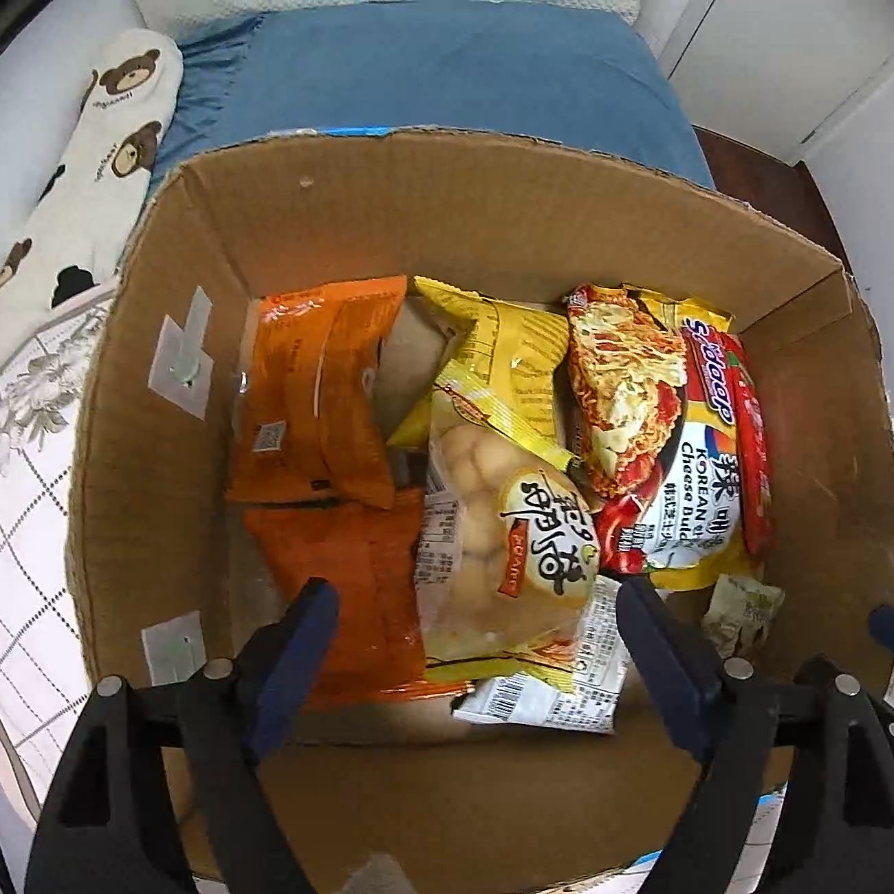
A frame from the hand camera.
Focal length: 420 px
need width of the yellow biscuit bag at (508, 553)
Use cm. Digits only.
Answer: 6.1
How far back from the lens is the yellow biscuit bag at (508, 553) (cm)? Digits only.
Answer: 13.2
I need the actual distance from the cardboard box at (512, 219) to the yellow biscuit bag at (508, 553), not the on-screen one. Use cm. Digits only.
Answer: 13.0
